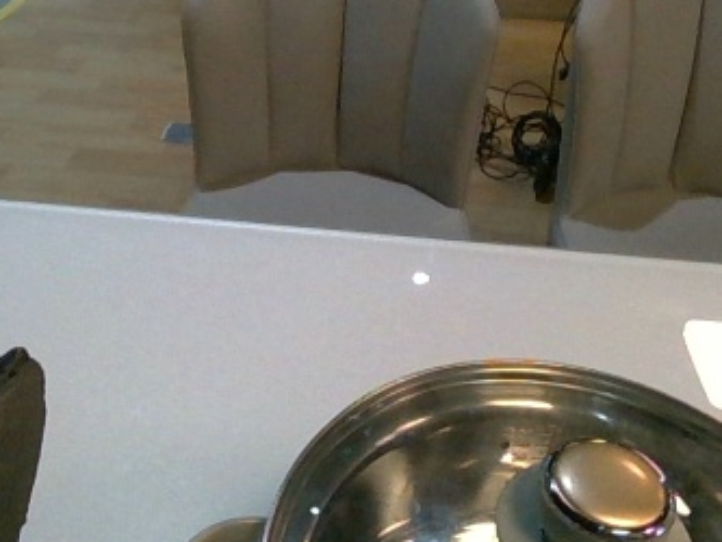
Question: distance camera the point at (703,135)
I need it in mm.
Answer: 1418 mm

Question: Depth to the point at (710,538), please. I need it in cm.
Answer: 39.4 cm

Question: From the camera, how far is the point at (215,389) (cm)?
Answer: 62.0 cm

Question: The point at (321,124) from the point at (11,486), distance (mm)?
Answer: 1401 mm

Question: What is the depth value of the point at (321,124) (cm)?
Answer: 146.6 cm

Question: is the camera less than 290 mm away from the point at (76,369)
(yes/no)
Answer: no

